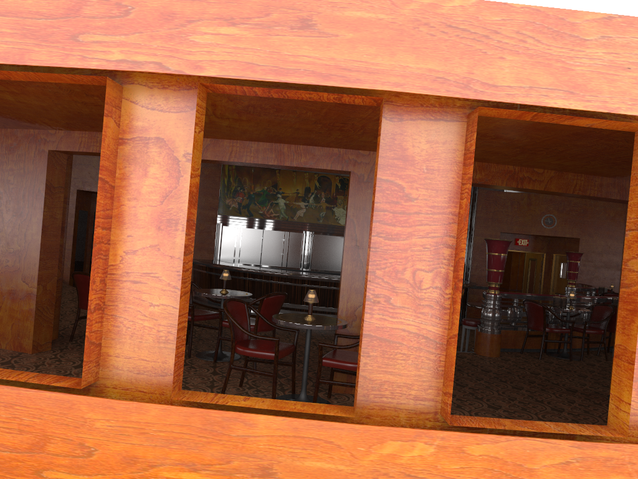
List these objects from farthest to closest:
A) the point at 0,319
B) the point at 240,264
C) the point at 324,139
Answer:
the point at 240,264 > the point at 0,319 > the point at 324,139

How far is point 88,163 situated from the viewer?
41.5 feet

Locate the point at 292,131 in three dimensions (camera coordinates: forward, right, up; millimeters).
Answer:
(4492, -215, 936)

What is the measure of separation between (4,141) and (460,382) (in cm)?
541

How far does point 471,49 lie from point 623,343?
1.55 m

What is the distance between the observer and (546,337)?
828cm

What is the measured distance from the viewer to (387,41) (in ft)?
7.88

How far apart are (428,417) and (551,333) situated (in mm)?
6573

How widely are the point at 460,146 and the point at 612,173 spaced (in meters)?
3.24

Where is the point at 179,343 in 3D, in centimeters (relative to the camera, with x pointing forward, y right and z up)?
(257, -65, -45)

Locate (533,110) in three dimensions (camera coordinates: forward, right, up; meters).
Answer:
(2.65, 1.03, 0.65)

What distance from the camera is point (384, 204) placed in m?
2.63

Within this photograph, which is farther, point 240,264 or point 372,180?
point 240,264

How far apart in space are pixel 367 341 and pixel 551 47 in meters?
1.56

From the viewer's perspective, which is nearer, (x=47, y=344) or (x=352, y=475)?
(x=352, y=475)

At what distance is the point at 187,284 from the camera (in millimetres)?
2605

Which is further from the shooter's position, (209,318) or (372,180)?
(209,318)

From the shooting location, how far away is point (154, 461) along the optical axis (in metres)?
2.46

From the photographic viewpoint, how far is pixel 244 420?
96.2 inches

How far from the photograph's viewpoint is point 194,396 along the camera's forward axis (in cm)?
257

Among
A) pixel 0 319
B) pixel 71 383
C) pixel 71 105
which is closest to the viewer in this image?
pixel 71 383

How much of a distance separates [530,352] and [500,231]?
733cm

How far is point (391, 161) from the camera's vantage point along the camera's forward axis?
8.63 ft
